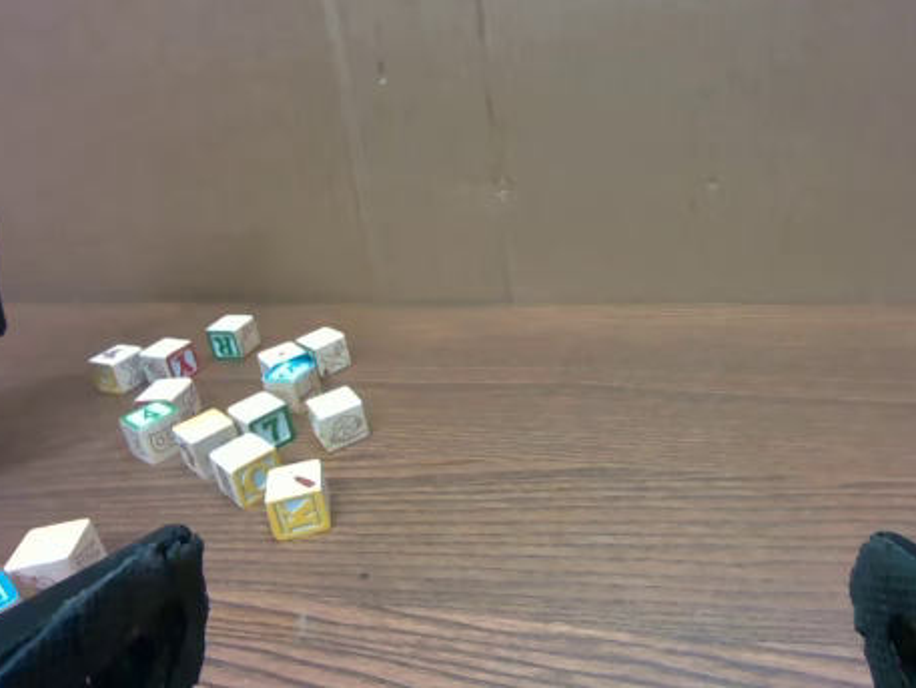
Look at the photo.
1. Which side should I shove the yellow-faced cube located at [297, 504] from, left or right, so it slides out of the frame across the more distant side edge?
left
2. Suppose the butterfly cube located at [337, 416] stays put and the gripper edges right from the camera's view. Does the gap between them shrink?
no
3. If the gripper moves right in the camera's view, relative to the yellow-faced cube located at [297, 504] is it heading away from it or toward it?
away from it
